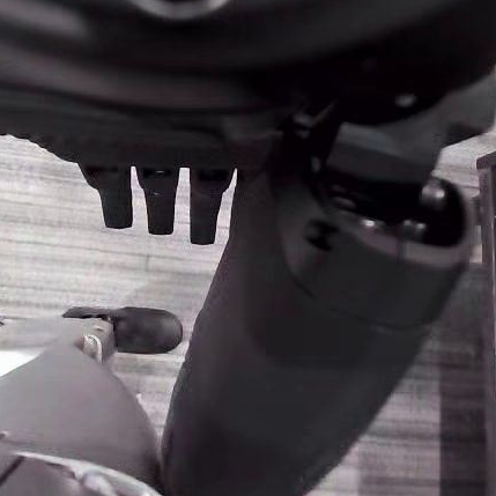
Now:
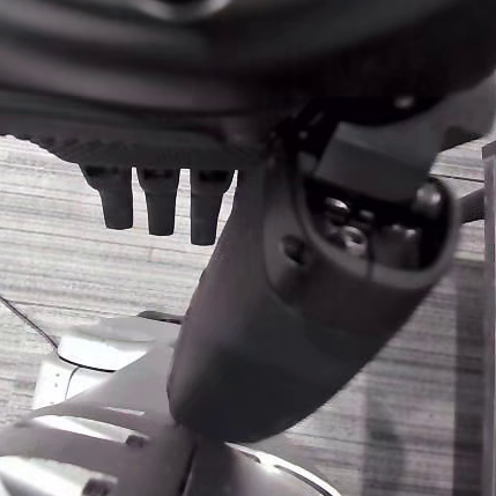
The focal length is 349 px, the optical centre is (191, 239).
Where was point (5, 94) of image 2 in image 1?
on the gripper
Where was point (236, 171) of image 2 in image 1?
on the gripper
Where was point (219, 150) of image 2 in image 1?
on the gripper
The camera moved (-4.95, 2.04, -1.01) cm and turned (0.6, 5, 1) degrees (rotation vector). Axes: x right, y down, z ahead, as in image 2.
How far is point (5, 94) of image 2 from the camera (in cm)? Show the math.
In image 1: it moves with the camera, so can't triangulate
Estimated depth ≈ 4.9 cm
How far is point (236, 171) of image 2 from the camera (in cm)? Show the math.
In image 1: it moves with the camera, so can't triangulate
Estimated depth ≈ 12.2 cm
